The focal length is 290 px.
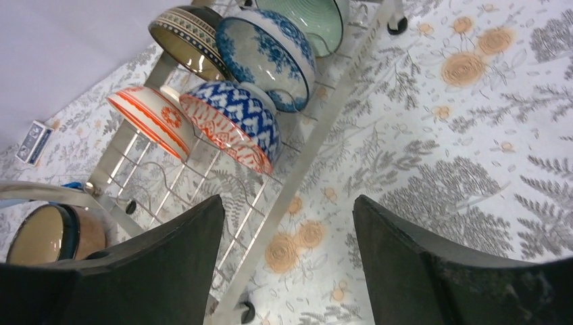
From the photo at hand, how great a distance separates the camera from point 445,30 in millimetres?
326

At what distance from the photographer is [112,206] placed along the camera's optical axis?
1.286ft

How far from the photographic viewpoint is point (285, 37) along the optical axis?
25.2 cm

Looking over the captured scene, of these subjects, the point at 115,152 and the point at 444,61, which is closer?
the point at 444,61

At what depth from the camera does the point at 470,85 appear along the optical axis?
0.976ft

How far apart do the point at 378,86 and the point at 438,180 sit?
0.420 feet

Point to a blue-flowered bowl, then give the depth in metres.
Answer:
(267,51), 0.338 metres

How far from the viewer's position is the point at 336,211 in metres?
0.321

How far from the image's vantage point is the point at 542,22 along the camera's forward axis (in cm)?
28.6

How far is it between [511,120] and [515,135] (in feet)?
0.048

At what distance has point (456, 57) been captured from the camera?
1.024 feet

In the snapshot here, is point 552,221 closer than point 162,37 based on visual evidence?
Yes

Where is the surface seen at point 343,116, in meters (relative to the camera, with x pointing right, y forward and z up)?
(0.065, 0.349, 0.059)

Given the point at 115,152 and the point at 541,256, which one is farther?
the point at 115,152

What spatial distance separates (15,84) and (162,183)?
41.0 centimetres

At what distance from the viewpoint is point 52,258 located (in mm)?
377

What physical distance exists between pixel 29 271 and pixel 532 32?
39.9 cm

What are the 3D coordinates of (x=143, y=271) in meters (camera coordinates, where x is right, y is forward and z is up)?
(-0.035, 0.070, -0.026)
